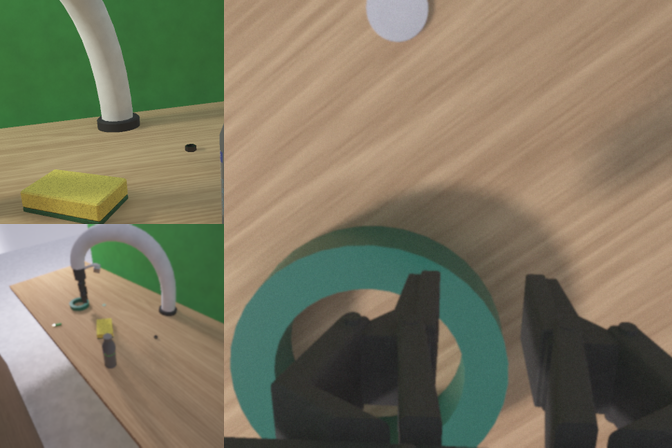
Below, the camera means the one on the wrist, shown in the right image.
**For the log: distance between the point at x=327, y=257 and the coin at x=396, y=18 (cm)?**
9.1 centimeters

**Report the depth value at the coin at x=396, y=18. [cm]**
18.7 centimeters

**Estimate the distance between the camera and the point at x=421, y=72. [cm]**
19.5 centimeters

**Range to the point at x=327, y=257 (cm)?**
19.1 centimeters

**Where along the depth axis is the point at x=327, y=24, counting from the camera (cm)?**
18.9 centimeters

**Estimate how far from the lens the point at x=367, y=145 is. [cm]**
20.3 centimeters

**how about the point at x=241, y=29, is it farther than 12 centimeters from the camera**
Yes

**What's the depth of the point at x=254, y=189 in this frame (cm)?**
20.8 centimeters

